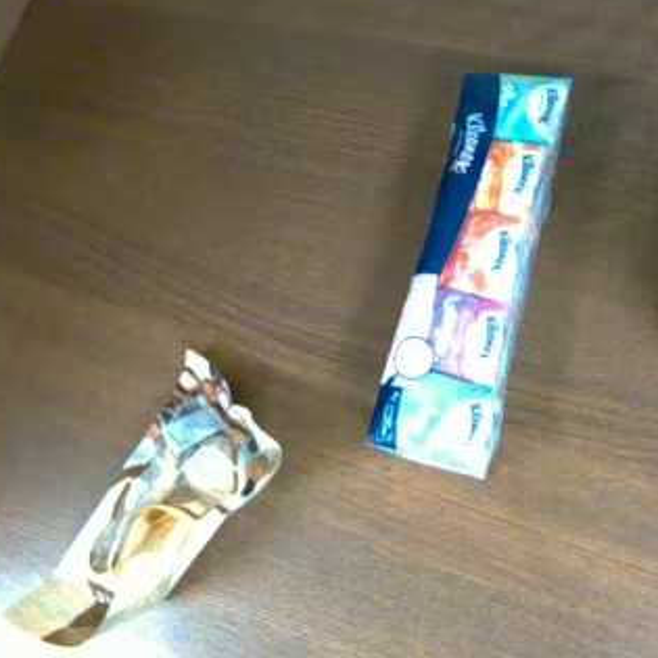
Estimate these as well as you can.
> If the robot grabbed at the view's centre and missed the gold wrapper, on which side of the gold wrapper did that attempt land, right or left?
right
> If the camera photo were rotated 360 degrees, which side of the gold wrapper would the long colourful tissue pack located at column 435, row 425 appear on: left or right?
right
